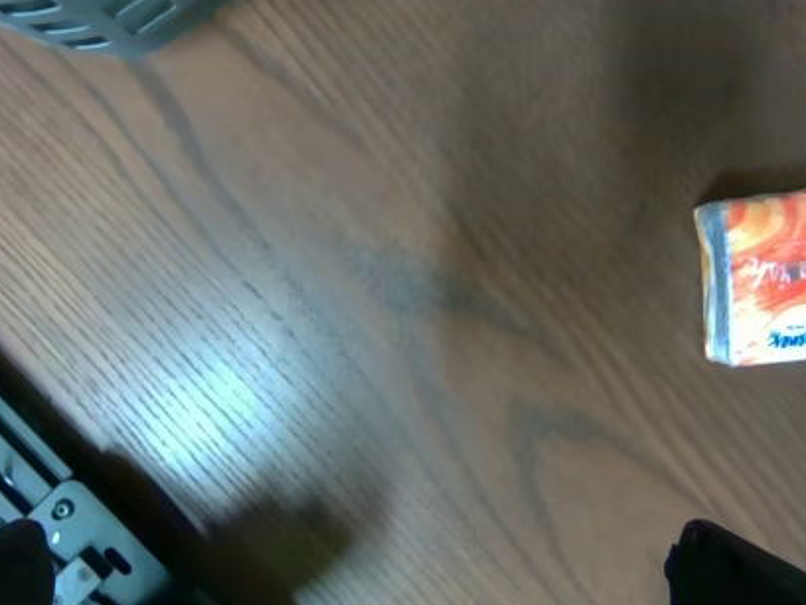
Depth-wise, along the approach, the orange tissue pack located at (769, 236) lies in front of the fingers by nineteen centimetres.
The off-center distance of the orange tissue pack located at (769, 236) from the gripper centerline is eighteen centimetres to the right.
